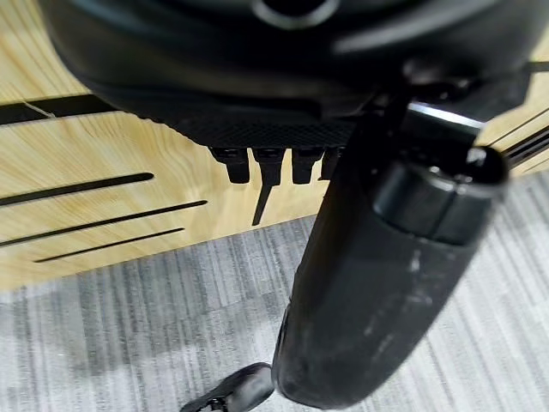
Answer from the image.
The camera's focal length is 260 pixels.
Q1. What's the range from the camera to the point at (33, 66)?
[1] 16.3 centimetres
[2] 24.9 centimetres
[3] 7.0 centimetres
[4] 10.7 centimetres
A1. 4

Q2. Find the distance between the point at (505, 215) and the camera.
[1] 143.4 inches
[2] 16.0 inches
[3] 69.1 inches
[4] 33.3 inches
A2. 4

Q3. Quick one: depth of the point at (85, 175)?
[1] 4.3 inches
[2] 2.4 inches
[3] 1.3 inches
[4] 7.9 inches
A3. 4

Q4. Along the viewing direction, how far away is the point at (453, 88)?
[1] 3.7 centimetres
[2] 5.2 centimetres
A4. 2

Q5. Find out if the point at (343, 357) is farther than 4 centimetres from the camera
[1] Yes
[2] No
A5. 1

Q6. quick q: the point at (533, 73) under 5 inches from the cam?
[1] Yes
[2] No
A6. 2

